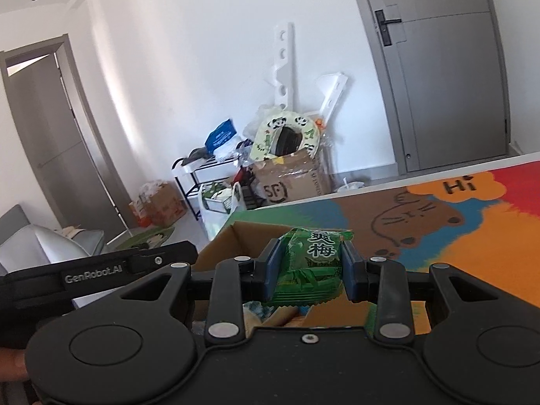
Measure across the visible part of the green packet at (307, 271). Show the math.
True size: about 3.6 cm
Endpoints: (301, 305), (317, 229)
Size in the image = sqrt((317 - 301)^2 + (305 - 229)^2) = 78 px
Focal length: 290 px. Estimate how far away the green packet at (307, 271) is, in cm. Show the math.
Depth = focal length * true size / size in the image = 290 * 3.6 / 78 = 13.4 cm
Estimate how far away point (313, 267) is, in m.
0.123
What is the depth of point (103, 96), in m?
2.119
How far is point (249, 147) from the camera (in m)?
1.754
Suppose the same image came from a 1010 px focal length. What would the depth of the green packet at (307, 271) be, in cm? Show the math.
Depth = focal length * true size / size in the image = 1010 * 3.6 / 78 = 46.6 cm
